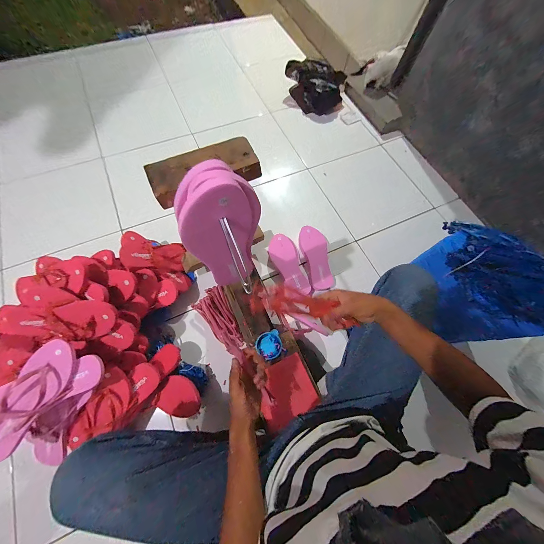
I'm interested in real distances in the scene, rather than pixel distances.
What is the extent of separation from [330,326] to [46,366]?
588 mm

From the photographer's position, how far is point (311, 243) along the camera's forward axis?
0.826 meters

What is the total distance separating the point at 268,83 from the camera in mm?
1180

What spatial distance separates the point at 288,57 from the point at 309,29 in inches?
29.77

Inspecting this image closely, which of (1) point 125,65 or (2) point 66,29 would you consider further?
(2) point 66,29

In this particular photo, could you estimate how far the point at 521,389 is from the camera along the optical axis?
669 mm

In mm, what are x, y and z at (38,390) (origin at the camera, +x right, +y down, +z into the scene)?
(-475, 241, 474)

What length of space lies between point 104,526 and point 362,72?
5.833 feet

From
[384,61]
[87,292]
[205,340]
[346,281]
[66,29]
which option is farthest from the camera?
[66,29]

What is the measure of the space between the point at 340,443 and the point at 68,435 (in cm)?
61.5

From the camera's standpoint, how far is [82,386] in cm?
50.9

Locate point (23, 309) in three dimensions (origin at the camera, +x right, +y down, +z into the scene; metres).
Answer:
(-0.626, 0.094, 0.587)

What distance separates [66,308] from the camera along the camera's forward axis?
53.7 centimetres

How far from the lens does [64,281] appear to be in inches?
22.01

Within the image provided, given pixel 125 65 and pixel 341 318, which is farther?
pixel 125 65

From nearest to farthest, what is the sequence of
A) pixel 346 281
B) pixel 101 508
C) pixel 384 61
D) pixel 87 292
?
pixel 101 508 < pixel 87 292 < pixel 346 281 < pixel 384 61

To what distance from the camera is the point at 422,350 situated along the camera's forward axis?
0.422 metres

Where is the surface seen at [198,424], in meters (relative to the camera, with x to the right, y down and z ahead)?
(-0.200, 0.418, 0.637)

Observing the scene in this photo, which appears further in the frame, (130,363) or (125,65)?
(125,65)

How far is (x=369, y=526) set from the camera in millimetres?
176

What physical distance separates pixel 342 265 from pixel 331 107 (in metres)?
0.812

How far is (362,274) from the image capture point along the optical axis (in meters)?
0.830

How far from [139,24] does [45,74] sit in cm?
137.4
